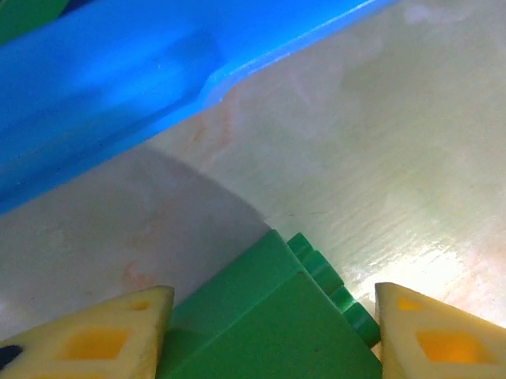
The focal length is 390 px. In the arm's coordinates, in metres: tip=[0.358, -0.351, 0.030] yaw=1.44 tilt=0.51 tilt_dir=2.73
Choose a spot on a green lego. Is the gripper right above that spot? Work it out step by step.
Green lego: pixel (264, 334)
Spot straight below the gripper: (268, 282)
Error right in the picture ≈ -0.004 m
Error up in the picture ≈ -0.003 m
Picture right, in the arm's axes = (cos(yaw), sin(yaw)) = (cos(1.44), sin(1.44)) = (0.130, 0.991)
Picture up, in the arm's axes = (-sin(yaw), cos(yaw)) = (-0.991, 0.130)
Move = error right × picture right + error up × picture up = -0.004 × (0.130, 0.991) + (-0.003) × (-0.991, 0.130) = (0.002, -0.004) m
Goal = tip + move = (0.358, -0.351) + (0.002, -0.004) = (0.360, -0.355) m
Distance to move = √(0.002² + (-0.004)²) = 0.004 m
Lined up (within 0.02 m)? 0.004 < 0.02, so yes
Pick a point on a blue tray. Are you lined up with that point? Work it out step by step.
Blue tray: pixel (145, 90)
Spot straight below the gripper: (268, 282)
Error right in the picture ≈ -0.021 m
Error up in the picture ≈ 0.040 m
Picture right, in the arm's axes = (cos(yaw), sin(yaw)) = (cos(1.44), sin(1.44)) = (0.130, 0.991)
Picture up, in the arm's axes = (-sin(yaw), cos(yaw)) = (-0.991, 0.130)
Move = error right × picture right + error up × picture up = -0.021 × (0.130, 0.991) + 0.040 × (-0.991, 0.130) = (-0.042, -0.016) m
Goal = tip + move = (0.358, -0.351) + (-0.042, -0.016) = (0.316, -0.367) m
Distance to move = √((-0.042)² + (-0.016)²) = 0.045 m
Lined up (within 0.02 m)? 0.045 ≥ 0.02, so no
